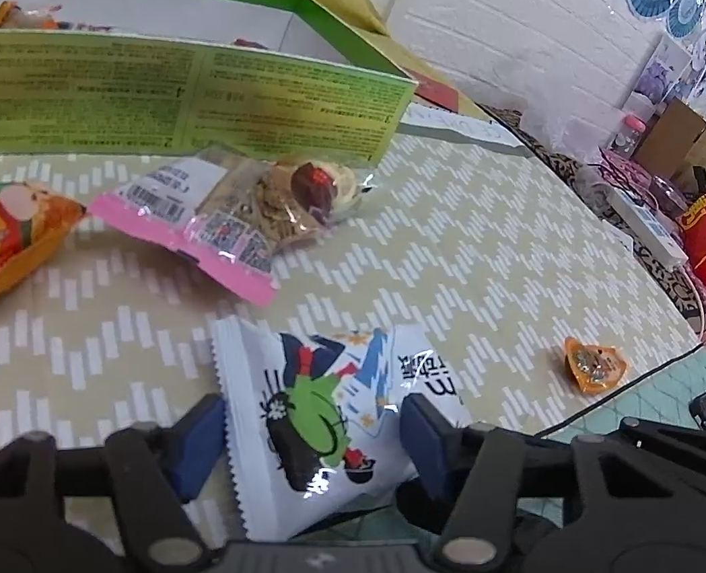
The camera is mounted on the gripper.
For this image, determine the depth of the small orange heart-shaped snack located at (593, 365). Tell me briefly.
Somewhere near 25.5 centimetres.
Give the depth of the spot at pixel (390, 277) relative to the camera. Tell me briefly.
About 26.2 centimetres from the camera.
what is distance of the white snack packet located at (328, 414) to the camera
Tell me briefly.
Estimated at 14.3 centimetres.
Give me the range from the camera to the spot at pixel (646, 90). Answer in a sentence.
The depth is 122.6 centimetres.
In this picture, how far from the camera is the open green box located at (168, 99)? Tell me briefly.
Estimated at 23.5 centimetres.
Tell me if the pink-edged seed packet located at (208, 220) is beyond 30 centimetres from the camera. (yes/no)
no
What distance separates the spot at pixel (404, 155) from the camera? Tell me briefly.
Approximately 38.4 centimetres.
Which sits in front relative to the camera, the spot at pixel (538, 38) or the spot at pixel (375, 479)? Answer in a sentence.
The spot at pixel (375, 479) is nearer the lens.
